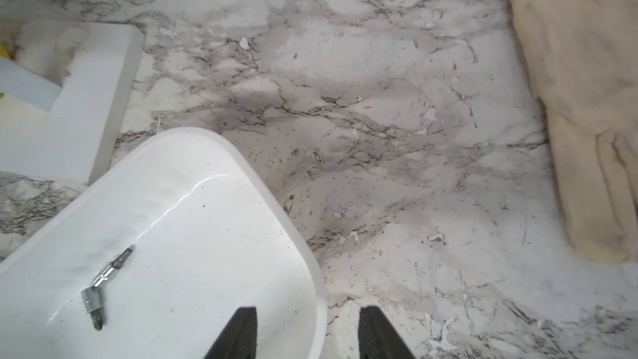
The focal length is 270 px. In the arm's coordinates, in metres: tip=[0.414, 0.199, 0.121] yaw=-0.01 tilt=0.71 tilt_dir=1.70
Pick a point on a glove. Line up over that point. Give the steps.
Glove: at (595, 103)
Going straight down, the gripper lands at: (319, 282)
Gap right in the image ≈ 0.201 m
Gap up in the image ≈ 0.121 m
Image right, in the arm's axes = (cos(yaw), sin(yaw)) = (cos(-0.01), sin(-0.01)) = (1.000, -0.010)
Image up, in the arm's axes = (-sin(yaw), cos(yaw)) = (0.010, 1.000)
Move = gap right × image right + gap up × image up = 0.201 × (1.000, -0.010) + 0.121 × (0.010, 1.000) = (0.202, 0.119) m
Target = tip + move = (0.414, 0.199) + (0.202, 0.119) = (0.616, 0.318) m
Length of the move = √(0.202² + 0.119²) = 0.234 m
Lined up to begin with (within 0.02 m)? 0.234 ≥ 0.02, so no
